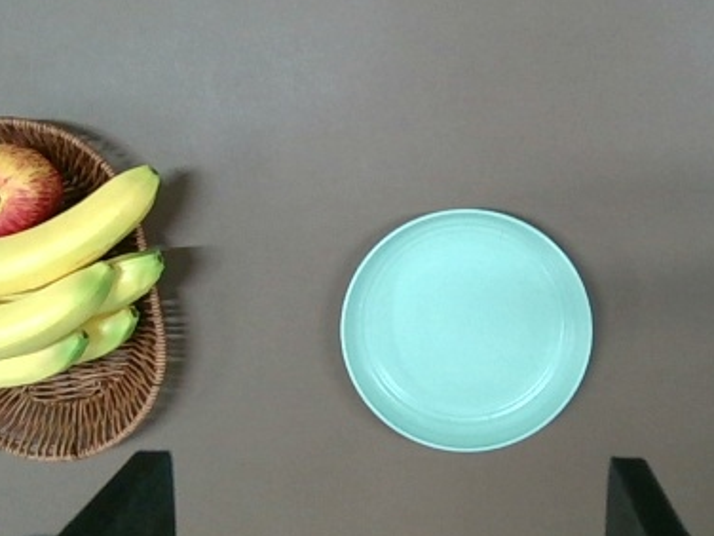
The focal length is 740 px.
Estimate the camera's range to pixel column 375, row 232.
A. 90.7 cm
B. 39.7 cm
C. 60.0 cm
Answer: C. 60.0 cm
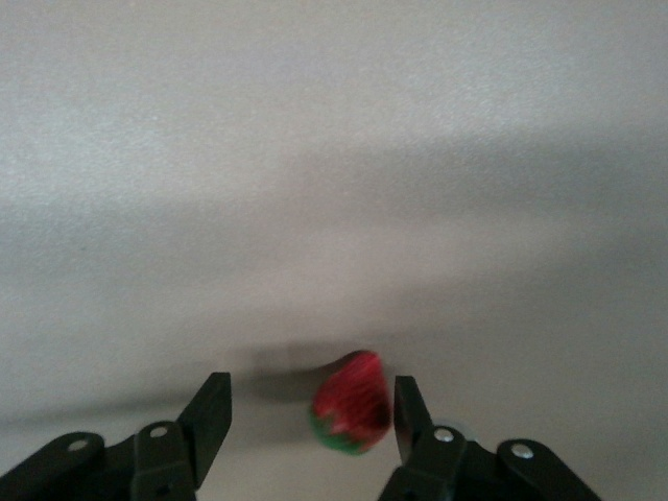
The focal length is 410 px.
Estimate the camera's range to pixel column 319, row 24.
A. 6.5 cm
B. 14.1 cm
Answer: B. 14.1 cm
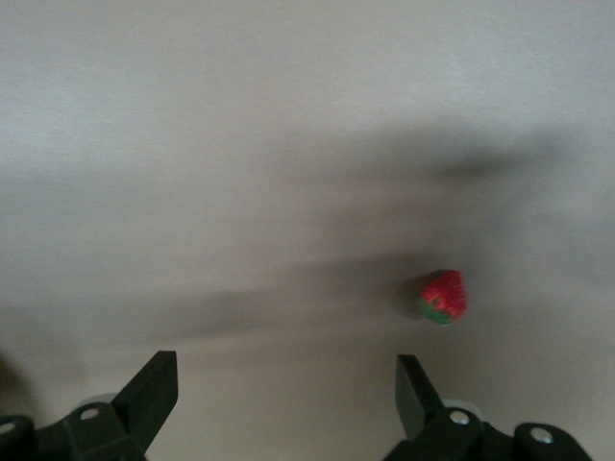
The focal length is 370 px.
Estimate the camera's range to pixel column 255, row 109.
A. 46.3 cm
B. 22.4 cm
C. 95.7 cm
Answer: B. 22.4 cm
